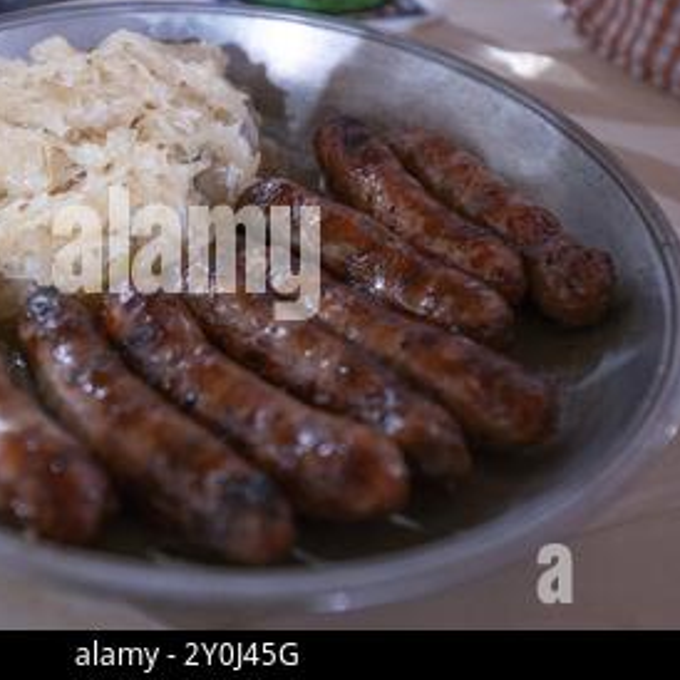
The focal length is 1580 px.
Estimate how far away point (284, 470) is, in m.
0.346
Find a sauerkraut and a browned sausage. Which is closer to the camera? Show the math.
Sauerkraut: pixel (68, 152), depth ≈ 43.9 cm
Browned sausage: pixel (259, 415), depth ≈ 35.4 cm
Depths: 35.4 < 43.9
Closer to the camera: browned sausage
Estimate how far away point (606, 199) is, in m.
0.426
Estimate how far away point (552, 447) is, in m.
0.369
